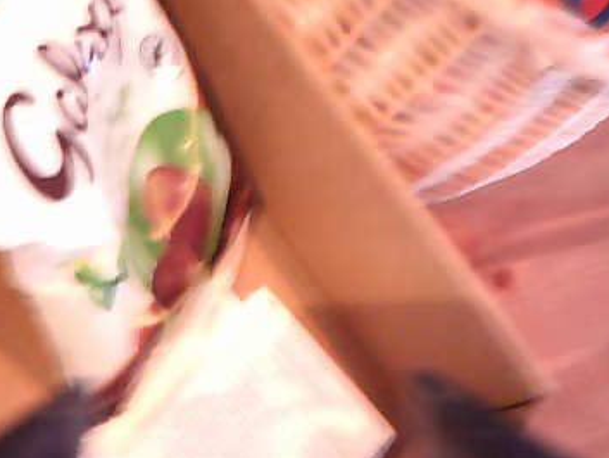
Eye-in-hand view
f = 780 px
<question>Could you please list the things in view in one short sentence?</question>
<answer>A cardboard box holding a white and green Galaxy bag and a pale papery item, a woven-looking item with a whitish edge, a reddish wooden surface, and dark gripper tips.</answer>
<question>I'd like the distance from the camera to the white-green Galaxy bag located at <76, 133>. Report lengths in millimetres. Answer in JSON.</question>
<answer>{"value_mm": 199}</answer>
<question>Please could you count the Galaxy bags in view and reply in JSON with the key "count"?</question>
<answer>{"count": 1}</answer>
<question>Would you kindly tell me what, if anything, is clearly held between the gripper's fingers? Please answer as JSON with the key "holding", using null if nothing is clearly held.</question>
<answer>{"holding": null}</answer>
<question>Which sits closer to the camera, the surface at <375, 388> or the surface at <416, 95>, in this frame? Answer in JSON.</question>
<answer>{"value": "surface at <416, 95>"}</answer>
